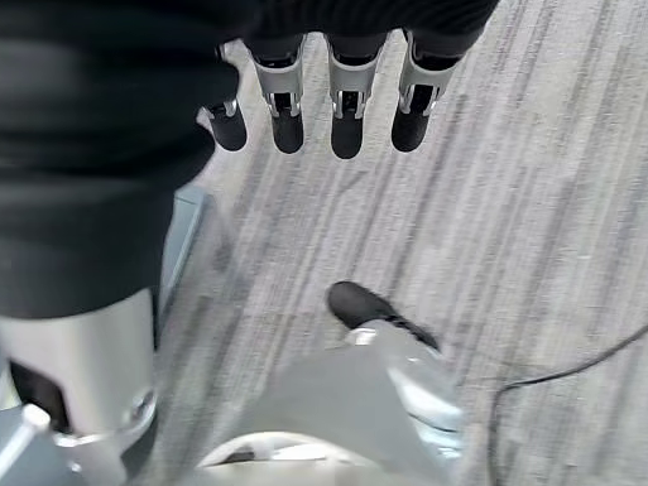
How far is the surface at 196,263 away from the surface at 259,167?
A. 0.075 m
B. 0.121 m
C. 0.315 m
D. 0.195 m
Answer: D.
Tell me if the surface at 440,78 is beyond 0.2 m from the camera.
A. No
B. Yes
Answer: A.
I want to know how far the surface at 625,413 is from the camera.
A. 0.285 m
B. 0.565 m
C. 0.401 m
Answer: B.
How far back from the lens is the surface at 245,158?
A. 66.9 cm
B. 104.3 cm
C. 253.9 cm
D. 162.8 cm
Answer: A.
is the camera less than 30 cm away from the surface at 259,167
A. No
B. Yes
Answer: A.
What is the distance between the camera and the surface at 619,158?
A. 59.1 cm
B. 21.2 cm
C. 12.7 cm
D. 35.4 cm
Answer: A.
